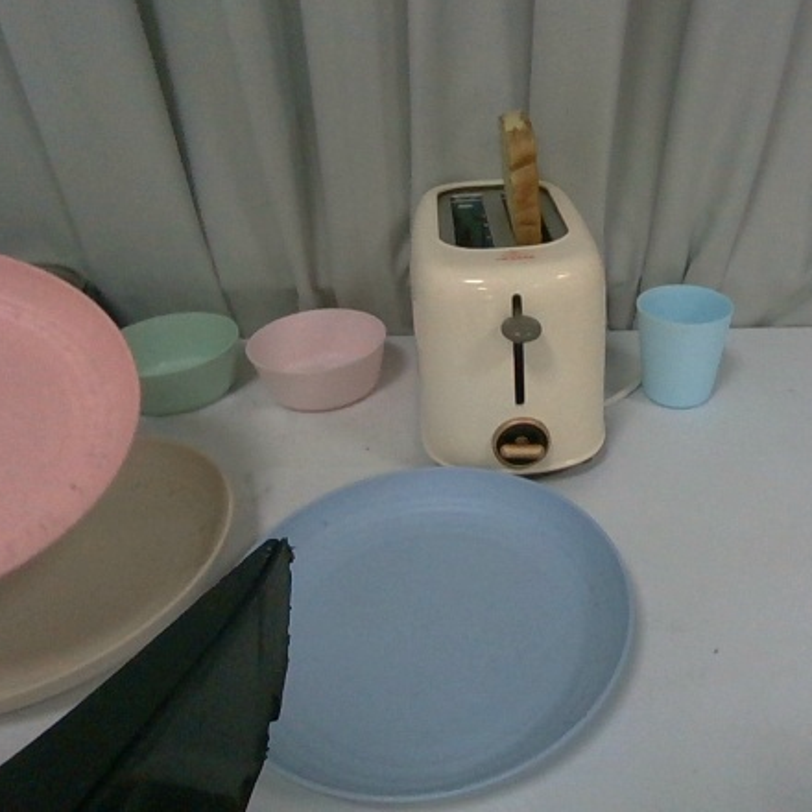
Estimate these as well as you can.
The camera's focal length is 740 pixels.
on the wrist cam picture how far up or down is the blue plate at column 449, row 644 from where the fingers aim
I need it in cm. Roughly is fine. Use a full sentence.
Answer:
According to the wrist camera, the blue plate at column 449, row 644 sits relative to the claw's center line at 26 cm down.
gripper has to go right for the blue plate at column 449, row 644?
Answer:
No
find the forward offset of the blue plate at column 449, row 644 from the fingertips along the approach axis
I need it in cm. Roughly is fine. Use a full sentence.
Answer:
The forward distance from the fingertips along the gripper's axis to the blue plate at column 449, row 644 is 20 cm.
